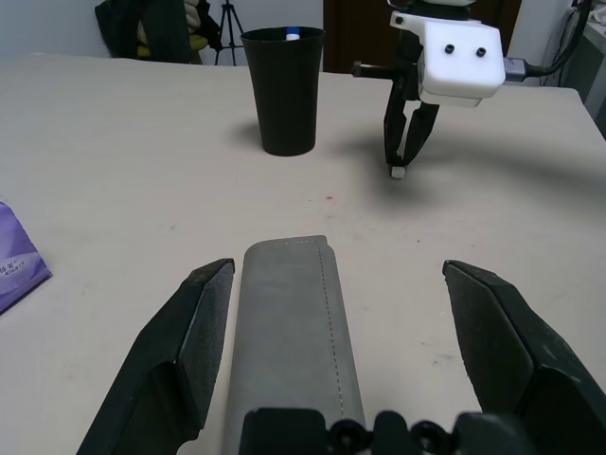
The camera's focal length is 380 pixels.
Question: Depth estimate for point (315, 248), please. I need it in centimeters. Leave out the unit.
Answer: 23.2

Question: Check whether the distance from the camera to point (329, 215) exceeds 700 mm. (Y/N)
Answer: N.

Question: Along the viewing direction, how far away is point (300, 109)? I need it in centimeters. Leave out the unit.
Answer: 37.3

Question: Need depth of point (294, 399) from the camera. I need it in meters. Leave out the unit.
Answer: 0.156

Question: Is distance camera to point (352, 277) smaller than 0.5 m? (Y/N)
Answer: Y.

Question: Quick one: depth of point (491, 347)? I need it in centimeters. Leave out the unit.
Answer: 8.9

